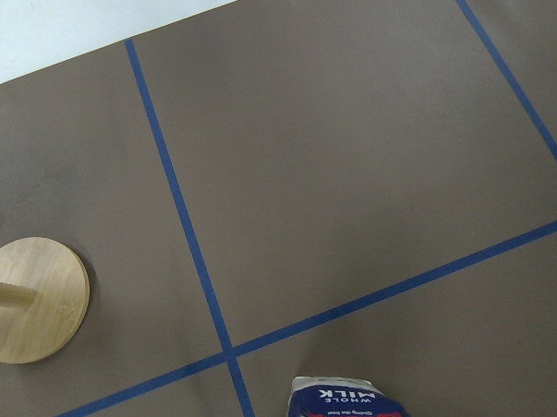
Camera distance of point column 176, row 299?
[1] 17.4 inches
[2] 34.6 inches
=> [1]
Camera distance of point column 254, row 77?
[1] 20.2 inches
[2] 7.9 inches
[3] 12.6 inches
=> [1]
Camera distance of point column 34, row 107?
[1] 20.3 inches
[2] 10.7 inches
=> [1]
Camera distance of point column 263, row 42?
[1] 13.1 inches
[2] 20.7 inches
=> [2]
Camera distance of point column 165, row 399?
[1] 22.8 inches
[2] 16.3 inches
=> [2]
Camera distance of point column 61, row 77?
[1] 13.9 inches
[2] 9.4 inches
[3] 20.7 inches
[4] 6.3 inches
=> [3]
